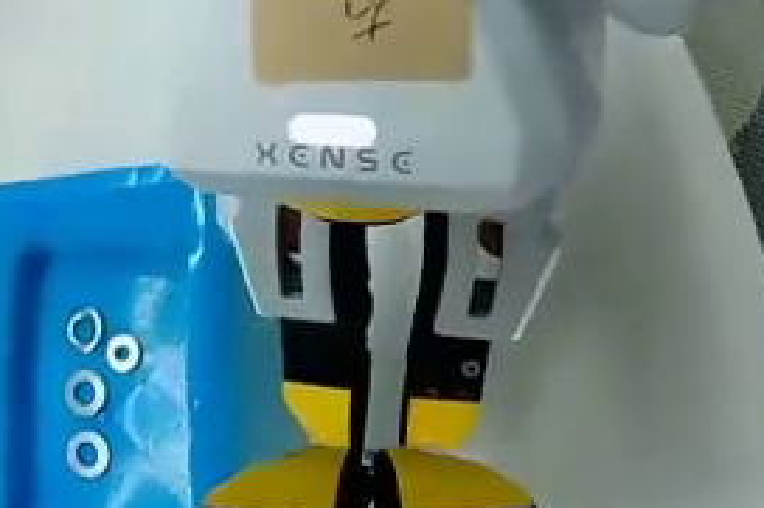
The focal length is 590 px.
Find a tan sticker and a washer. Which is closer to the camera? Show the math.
Tan sticker: pixel (335, 12), depth ≈ 6.5 cm
Washer: pixel (85, 391), depth ≈ 21.5 cm
Compare the depths: 6.5 < 21.5
Closer to the camera: tan sticker
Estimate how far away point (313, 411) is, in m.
0.17
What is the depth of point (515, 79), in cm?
6.6
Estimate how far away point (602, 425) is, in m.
0.20
